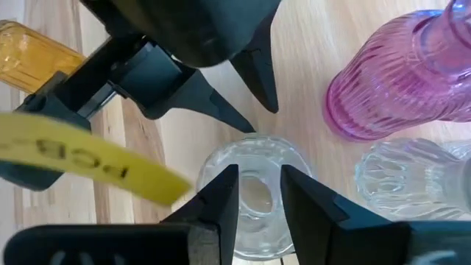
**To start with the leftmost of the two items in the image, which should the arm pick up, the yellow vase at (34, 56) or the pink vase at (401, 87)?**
The yellow vase.

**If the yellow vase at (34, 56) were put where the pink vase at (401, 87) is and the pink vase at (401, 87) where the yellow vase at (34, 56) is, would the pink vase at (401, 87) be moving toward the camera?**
No.

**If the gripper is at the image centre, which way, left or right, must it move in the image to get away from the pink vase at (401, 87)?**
Left.

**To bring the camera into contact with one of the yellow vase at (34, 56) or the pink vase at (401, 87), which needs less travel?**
The pink vase.

